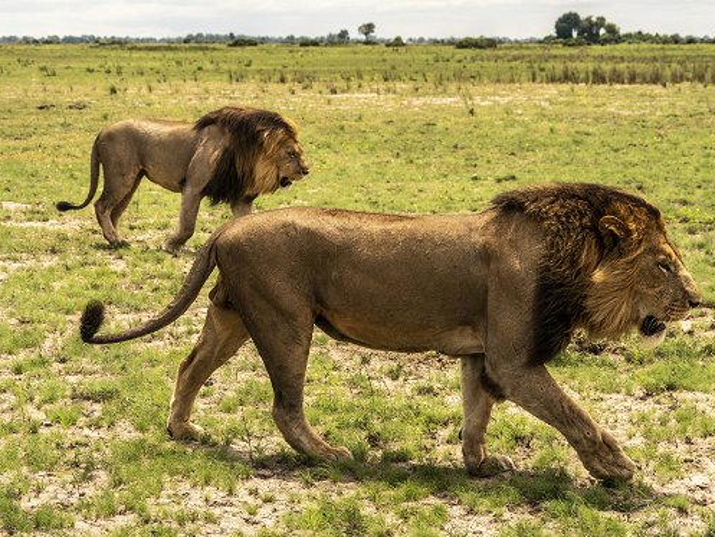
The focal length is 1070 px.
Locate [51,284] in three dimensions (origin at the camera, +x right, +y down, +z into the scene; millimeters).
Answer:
(-3671, 190, 12839)

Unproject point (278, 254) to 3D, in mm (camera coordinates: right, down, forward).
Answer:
(-534, -97, 7238)

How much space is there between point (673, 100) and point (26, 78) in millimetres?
28568

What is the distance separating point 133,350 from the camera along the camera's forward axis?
404 inches

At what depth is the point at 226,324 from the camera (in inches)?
304

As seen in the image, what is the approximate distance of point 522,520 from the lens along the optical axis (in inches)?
254

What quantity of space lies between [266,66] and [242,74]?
10060 mm

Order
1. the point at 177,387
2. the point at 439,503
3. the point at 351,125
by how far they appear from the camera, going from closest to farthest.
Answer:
1. the point at 439,503
2. the point at 177,387
3. the point at 351,125

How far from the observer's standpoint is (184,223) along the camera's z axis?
14.4 meters

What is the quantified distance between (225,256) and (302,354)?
2.81 ft

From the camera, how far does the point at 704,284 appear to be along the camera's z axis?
12.7m

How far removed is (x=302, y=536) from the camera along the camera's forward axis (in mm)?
6253

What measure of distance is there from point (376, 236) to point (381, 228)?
87 mm

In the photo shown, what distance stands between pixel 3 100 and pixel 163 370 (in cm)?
3110

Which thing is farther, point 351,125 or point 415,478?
point 351,125

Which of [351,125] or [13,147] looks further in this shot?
[351,125]

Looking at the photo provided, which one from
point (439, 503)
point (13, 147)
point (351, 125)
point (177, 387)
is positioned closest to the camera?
point (439, 503)

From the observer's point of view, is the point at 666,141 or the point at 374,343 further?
the point at 666,141

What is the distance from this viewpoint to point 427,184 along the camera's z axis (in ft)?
68.4

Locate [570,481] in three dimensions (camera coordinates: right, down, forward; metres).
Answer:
(1.40, 1.41, 7.08)

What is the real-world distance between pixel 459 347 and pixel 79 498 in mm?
2660

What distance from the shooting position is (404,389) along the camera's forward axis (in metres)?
9.23

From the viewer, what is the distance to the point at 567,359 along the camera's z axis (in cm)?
995
